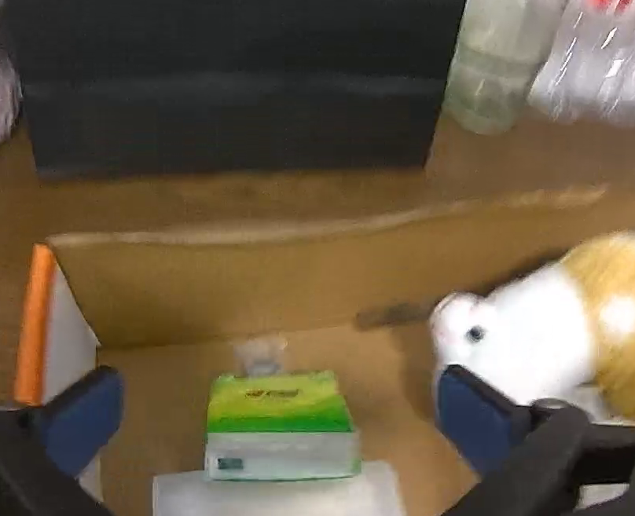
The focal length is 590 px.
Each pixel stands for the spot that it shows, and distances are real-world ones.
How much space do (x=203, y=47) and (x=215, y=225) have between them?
101 mm

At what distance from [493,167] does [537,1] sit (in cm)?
14.1

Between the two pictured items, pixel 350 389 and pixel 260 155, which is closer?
pixel 350 389

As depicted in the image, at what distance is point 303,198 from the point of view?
0.356m

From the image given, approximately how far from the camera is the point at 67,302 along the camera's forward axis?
22.0 cm

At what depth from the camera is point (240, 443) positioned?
0.177 metres

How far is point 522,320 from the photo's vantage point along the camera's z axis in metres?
0.222

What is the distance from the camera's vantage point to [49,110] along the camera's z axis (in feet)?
1.013

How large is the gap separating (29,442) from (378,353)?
0.679 ft

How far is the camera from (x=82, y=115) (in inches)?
12.45

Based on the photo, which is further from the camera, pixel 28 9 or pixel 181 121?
pixel 181 121

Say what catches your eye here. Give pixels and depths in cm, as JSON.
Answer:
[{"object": "green tissue pack", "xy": [282, 427], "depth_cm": 18.1}]

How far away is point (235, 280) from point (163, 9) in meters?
0.153

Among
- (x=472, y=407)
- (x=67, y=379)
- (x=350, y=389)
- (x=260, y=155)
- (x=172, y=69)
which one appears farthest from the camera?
(x=260, y=155)

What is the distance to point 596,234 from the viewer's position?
27.6 cm

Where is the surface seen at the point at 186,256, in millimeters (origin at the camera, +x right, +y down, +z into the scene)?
(-52, 0, 230)

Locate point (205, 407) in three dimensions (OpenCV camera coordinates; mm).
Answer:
(-48, 65, 247)

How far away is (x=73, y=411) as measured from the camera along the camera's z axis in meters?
0.111
